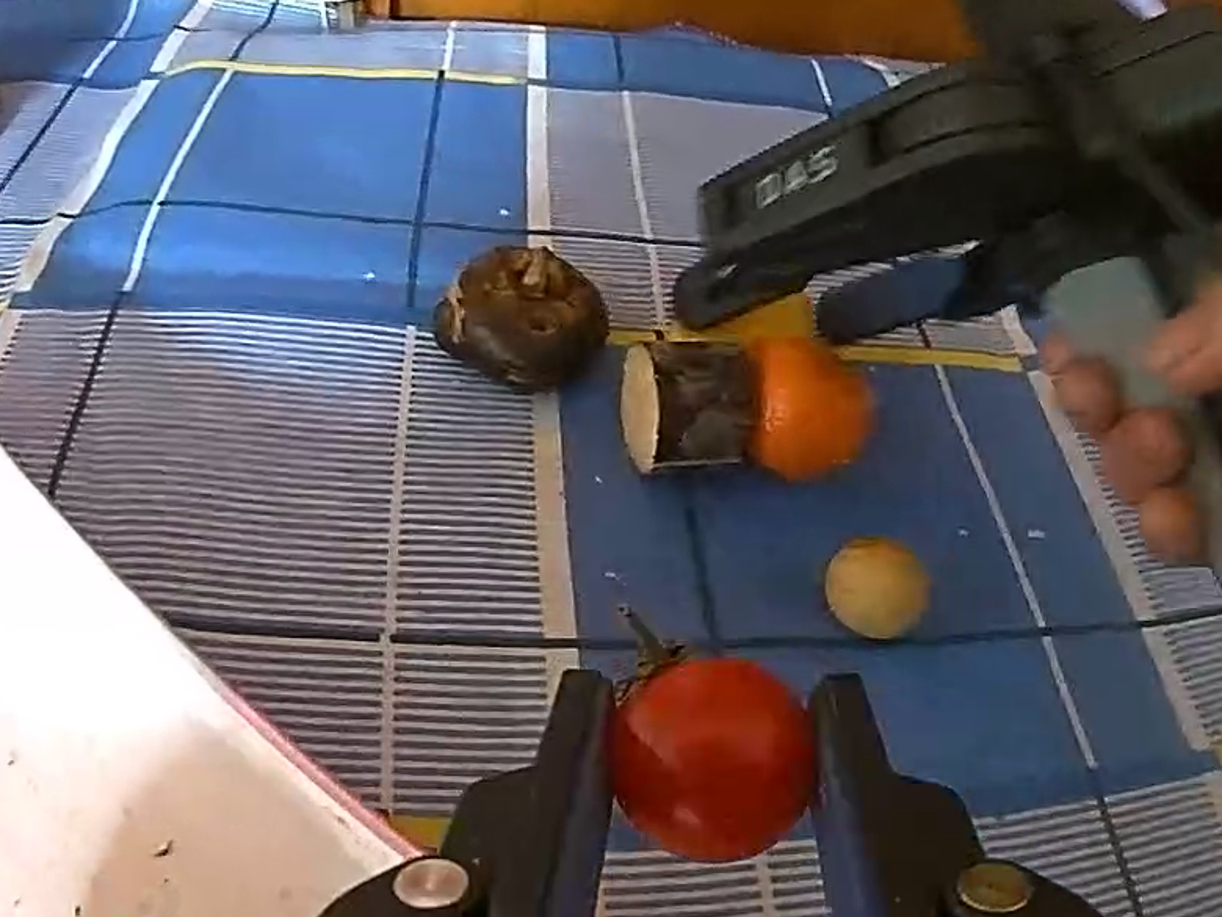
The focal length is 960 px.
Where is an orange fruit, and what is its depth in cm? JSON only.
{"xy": [812, 405], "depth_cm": 24.9}
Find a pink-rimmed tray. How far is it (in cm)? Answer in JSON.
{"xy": [21, 773], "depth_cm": 15.8}
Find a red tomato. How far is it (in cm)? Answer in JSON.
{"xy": [708, 737], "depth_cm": 10.7}
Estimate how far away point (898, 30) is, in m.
0.49
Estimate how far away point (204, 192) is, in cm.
29.2
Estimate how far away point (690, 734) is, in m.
0.11
